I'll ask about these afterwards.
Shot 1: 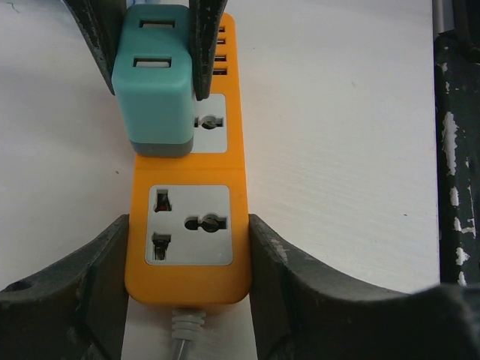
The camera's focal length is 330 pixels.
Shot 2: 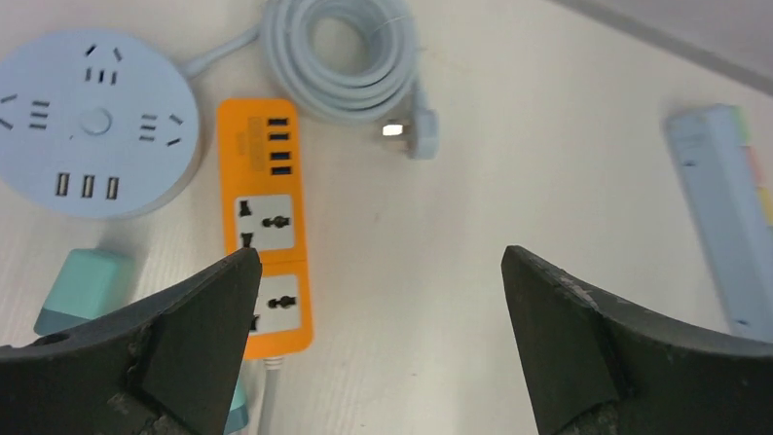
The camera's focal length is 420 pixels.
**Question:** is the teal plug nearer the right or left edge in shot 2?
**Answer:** Left

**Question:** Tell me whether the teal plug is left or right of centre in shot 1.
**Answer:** Left

